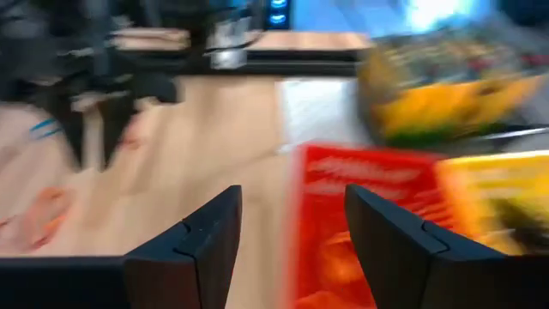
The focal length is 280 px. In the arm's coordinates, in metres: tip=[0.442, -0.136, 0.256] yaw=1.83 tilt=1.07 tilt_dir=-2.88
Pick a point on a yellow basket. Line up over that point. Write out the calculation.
Yellow basket: pixel (494, 184)
Going straight down, the gripper lands at: (286, 287)
Offset right in the picture ≈ 0.176 m
Offset up in the picture ≈ 0.076 m
Picture right, in the arm's axes = (cos(yaw), sin(yaw)) = (cos(1.83), sin(1.83)) = (-0.256, 0.967)
Picture up, in the arm's axes = (-sin(yaw), cos(yaw)) = (-0.967, -0.256)
Move = offset right × picture right + offset up × picture up = 0.176 × (-0.256, 0.967) + 0.076 × (-0.967, -0.256) = (-0.119, 0.151) m
Target = tip + move = (0.442, -0.136) + (-0.119, 0.151) = (0.323, 0.015) m
Distance to move = √((-0.119)² + 0.151²) = 0.192 m
Lined up already (within 0.02 m)? 0.192 ≥ 0.02, so no
